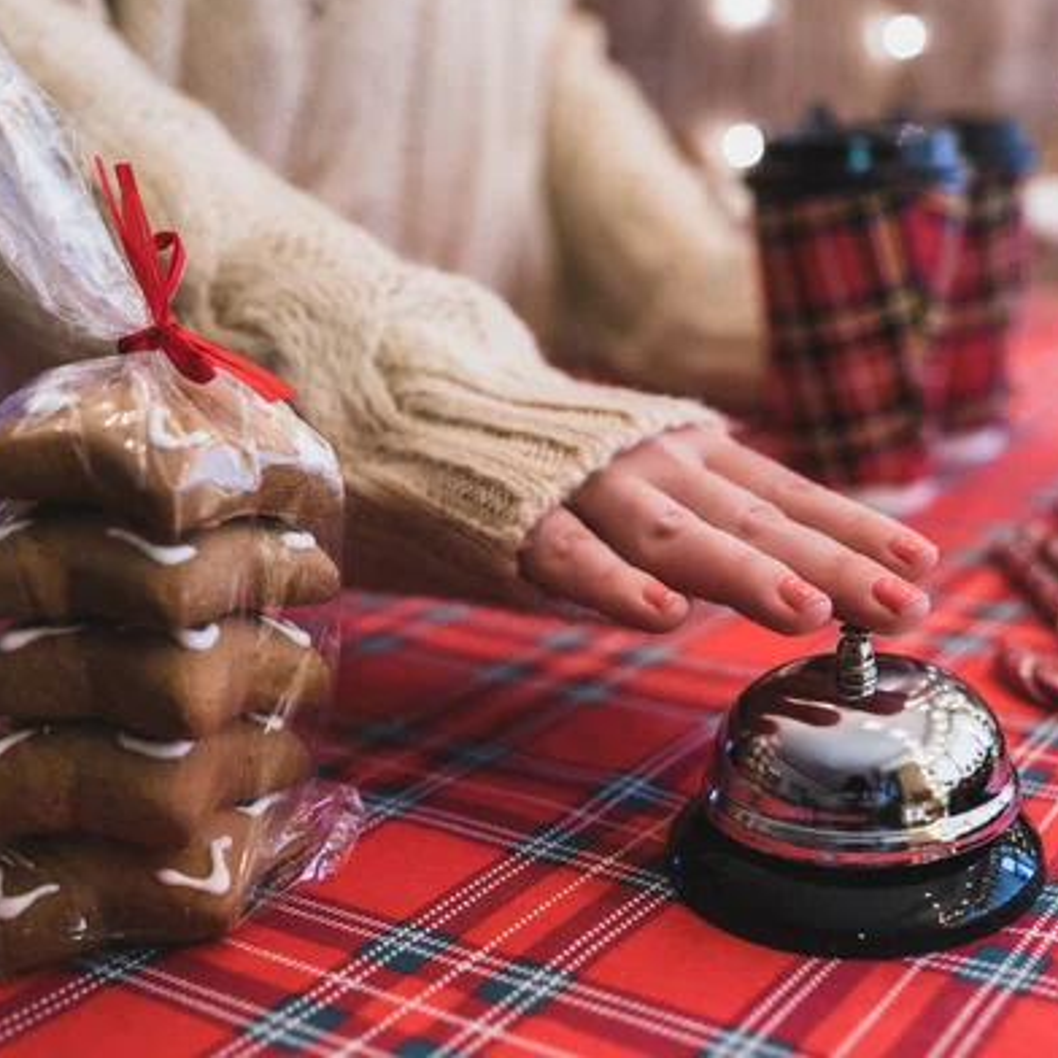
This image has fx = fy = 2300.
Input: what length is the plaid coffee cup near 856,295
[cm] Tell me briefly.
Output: It measures roughly 13.4 cm.
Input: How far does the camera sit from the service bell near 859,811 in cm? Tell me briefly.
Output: It's about 56.1 cm away.
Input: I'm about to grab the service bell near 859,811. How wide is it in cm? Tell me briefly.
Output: The service bell near 859,811: about 8.4 cm.
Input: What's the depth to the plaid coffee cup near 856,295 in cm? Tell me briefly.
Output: It's roughly 85.9 cm from the lens.
